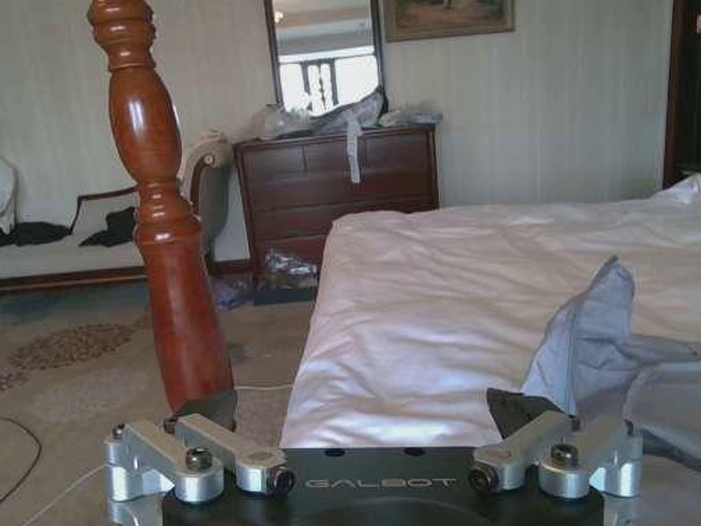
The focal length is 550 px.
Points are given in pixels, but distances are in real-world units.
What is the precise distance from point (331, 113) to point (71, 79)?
1.79 m

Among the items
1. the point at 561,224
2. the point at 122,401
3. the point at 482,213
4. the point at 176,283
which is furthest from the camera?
the point at 122,401

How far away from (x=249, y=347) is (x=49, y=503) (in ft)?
3.63

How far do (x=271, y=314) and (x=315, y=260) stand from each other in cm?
55.9

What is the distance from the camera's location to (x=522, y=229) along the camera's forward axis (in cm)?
145.4

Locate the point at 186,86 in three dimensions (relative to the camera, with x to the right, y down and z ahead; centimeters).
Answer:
(-107.4, -115.5, 356.8)

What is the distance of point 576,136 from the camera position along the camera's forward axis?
3676 mm

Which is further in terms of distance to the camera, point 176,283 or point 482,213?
point 482,213

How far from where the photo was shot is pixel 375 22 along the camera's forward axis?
3.45 meters

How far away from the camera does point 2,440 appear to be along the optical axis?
72.47 inches

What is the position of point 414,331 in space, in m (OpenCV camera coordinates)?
(0.093, 0.100, 0.803)

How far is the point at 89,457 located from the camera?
1.70m

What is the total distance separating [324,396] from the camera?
2.205 feet

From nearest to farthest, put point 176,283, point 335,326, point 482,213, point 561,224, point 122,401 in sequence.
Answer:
point 176,283, point 335,326, point 561,224, point 482,213, point 122,401

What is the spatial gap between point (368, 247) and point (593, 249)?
20.50 inches

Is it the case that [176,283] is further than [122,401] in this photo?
No

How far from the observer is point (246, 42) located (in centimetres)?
350.6

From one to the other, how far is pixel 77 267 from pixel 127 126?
2.76 metres

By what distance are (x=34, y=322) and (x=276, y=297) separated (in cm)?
144.6

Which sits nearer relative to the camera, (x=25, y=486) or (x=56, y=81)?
(x=25, y=486)

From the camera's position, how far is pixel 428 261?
1.22 metres

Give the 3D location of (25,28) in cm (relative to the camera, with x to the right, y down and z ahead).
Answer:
(-209.6, -151.5, 347.1)

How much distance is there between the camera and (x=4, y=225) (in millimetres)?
3535
